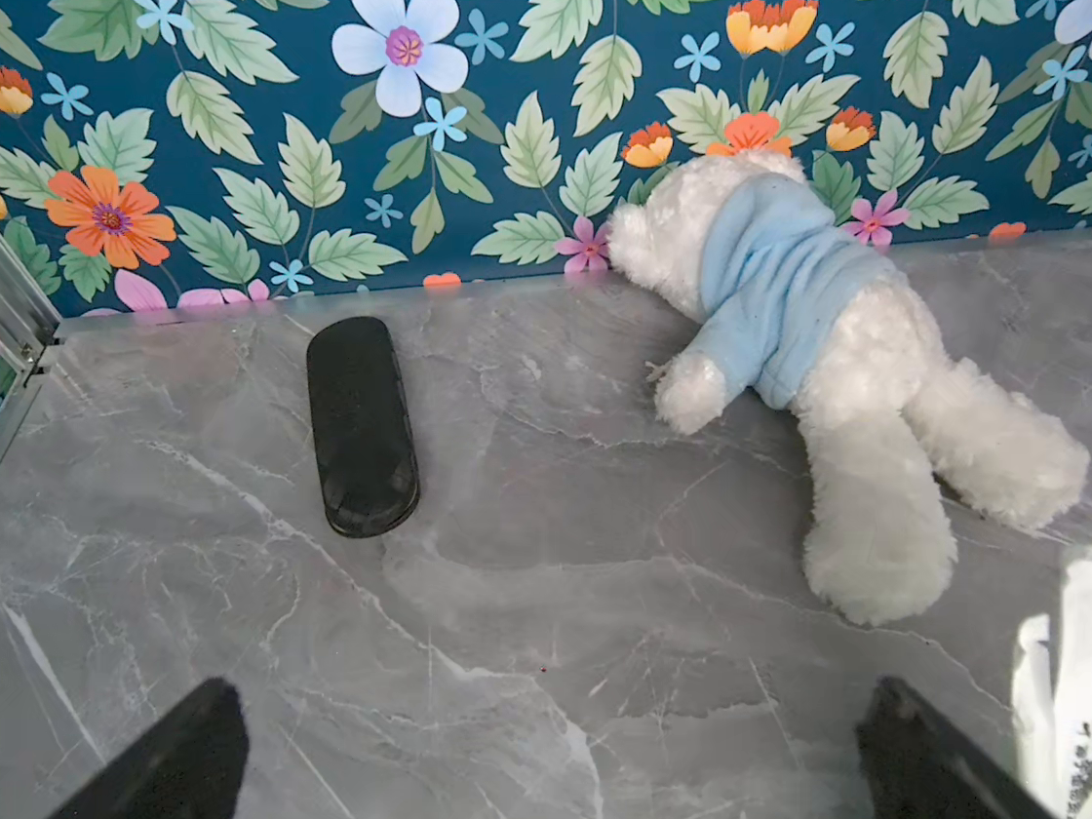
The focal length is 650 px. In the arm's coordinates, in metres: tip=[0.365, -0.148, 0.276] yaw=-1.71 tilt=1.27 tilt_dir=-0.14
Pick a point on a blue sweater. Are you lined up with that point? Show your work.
Blue sweater: pixel (785, 269)
Going straight down, the gripper lands: below the image
Offset right in the image ≈ 0.133 m
Offset up in the image ≈ 0.274 m
Image right, in the arm's axes = (cos(yaw), sin(yaw)) = (cos(-1.71), sin(-1.71)) = (-0.139, -0.990)
Image up, in the arm's axes = (-sin(yaw), cos(yaw)) = (0.990, -0.139)
Move = offset right * image right + offset up * image up = 0.133 * (-0.139, -0.990) + 0.274 * (0.990, -0.139) = (0.253, -0.170) m
Goal = tip + move = (0.365, -0.148) + (0.253, -0.170) = (0.618, -0.318) m
Distance to move = sqrt(0.253^2 + (-0.170)^2) = 0.305 m
Lined up (within 0.02 m)? 0.305 >= 0.02, so no
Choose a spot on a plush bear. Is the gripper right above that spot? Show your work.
Plush bear: pixel (818, 330)
Going straight down, the gripper lands: below the image
Offset right in the image ≈ 0.145 m
Offset up in the image ≈ 0.238 m
Image right, in the arm's axes = (cos(yaw), sin(yaw)) = (cos(-1.71), sin(-1.71)) = (-0.139, -0.990)
Image up, in the arm's axes = (-sin(yaw), cos(yaw)) = (0.990, -0.139)
Move = offset right * image right + offset up * image up = 0.145 * (-0.139, -0.990) + 0.238 * (0.990, -0.139) = (0.215, -0.177) m
Goal = tip + move = (0.365, -0.148) + (0.215, -0.177) = (0.580, -0.325) m
Distance to move = sqrt(0.215^2 + (-0.177)^2) = 0.278 m
Lined up (within 0.02 m)? 0.278 >= 0.02, so no
